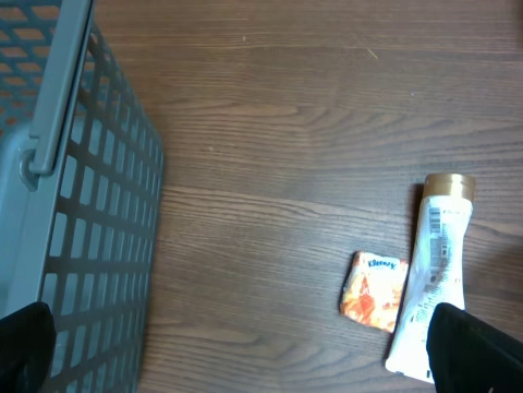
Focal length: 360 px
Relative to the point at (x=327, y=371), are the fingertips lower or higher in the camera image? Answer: In the camera image, the fingertips appear higher than the point at (x=327, y=371).
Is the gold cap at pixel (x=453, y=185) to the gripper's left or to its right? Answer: Right.
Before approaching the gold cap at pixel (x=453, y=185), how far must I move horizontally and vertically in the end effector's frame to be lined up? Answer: Go 221 mm right and 73 mm down.
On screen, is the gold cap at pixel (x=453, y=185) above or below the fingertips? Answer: In the shot, the gold cap at pixel (x=453, y=185) is above the fingertips.
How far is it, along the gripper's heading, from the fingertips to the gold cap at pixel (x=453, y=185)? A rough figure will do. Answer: 255 mm ahead.
